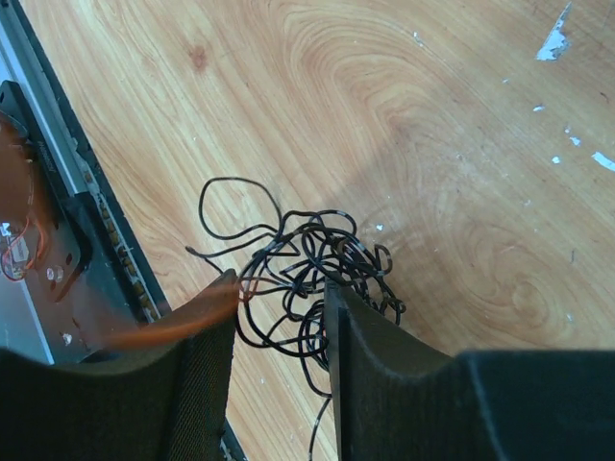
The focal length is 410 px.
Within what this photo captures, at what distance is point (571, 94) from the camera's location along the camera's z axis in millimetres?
133

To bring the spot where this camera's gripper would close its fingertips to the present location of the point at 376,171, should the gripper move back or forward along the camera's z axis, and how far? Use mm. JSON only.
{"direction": "forward", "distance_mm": 23}

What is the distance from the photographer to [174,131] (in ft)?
0.802

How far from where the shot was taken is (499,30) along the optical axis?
144mm

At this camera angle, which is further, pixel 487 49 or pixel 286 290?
pixel 286 290

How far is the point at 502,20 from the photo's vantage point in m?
0.143

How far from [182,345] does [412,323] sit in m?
0.109

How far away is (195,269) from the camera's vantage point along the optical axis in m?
0.238

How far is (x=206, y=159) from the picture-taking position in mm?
229

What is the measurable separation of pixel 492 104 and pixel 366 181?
55 millimetres

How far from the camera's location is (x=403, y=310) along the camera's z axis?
167 millimetres

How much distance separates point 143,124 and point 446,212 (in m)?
0.199

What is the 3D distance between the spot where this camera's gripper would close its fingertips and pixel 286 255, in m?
0.044

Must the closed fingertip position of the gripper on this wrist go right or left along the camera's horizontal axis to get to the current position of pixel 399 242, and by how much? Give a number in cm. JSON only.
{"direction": "right", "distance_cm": 4.6}

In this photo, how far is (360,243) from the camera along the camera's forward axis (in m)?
0.176

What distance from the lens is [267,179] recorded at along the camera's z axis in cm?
20.5

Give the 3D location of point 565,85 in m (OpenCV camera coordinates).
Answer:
(0.083, -0.047, 0.134)

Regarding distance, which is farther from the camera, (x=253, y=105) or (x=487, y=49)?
(x=253, y=105)

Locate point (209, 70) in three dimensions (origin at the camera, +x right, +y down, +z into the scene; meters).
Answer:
(-0.054, -0.088, 0.225)

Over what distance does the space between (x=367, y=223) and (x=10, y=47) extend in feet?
1.309

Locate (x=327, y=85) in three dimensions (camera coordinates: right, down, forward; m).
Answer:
(0.009, -0.064, 0.183)

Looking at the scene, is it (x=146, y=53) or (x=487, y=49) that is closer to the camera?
(x=487, y=49)

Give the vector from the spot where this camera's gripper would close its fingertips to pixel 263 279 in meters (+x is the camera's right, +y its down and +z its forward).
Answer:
(-0.013, 0.005, 0.055)

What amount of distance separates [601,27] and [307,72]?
0.110 m

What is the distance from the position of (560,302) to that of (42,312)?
1.228ft

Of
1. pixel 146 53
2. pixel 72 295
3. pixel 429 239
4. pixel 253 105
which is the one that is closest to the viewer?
pixel 429 239

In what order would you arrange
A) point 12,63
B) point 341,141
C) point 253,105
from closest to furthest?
point 341,141, point 253,105, point 12,63
